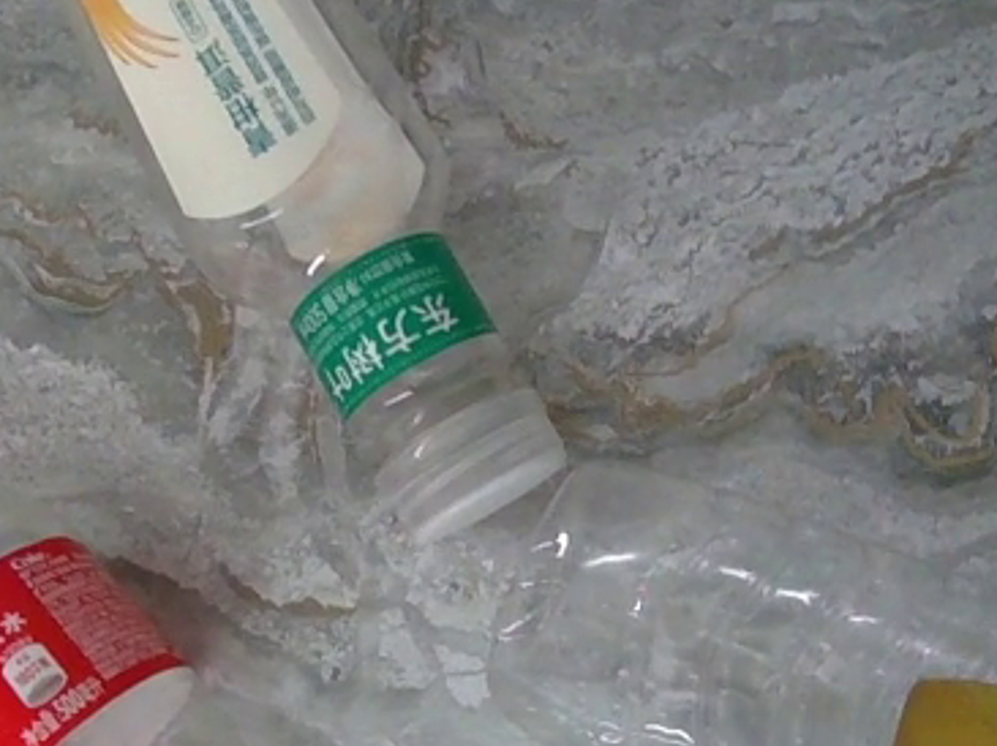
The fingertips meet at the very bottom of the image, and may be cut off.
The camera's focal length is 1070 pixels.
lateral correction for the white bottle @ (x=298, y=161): Left.
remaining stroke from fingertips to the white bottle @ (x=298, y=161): 0.15 m.
